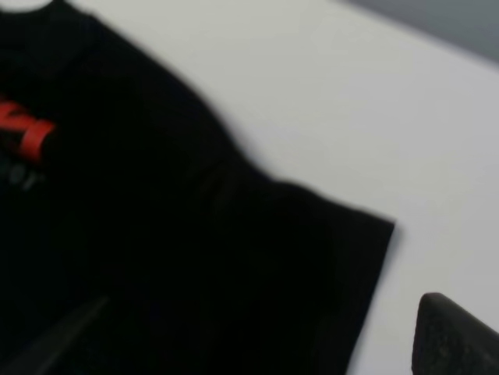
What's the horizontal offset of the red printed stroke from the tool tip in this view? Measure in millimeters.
128 to the left
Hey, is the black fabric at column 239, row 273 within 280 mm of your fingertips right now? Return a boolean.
true
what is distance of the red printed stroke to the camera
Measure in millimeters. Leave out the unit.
253
